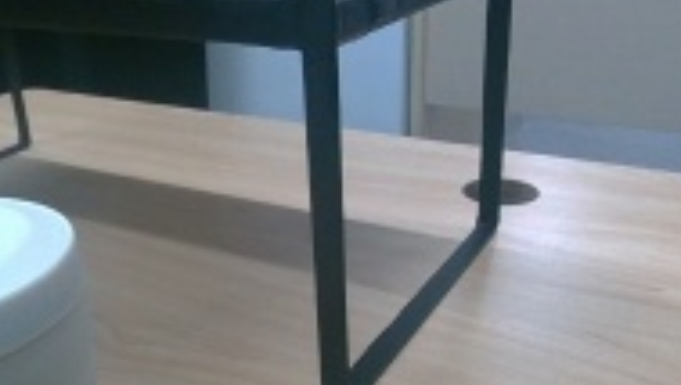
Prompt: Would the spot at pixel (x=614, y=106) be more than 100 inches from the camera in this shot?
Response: no

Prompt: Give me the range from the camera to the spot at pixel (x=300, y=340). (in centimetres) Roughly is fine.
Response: I'd say 39 centimetres.

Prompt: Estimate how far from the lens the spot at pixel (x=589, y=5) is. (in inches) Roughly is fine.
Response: Around 60 inches.

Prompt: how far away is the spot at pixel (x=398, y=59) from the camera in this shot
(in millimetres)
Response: Close to 1769 millimetres.

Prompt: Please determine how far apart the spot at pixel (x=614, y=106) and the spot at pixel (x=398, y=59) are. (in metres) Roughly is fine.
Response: Looks like 0.47 metres.

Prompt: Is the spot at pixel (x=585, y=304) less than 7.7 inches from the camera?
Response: no

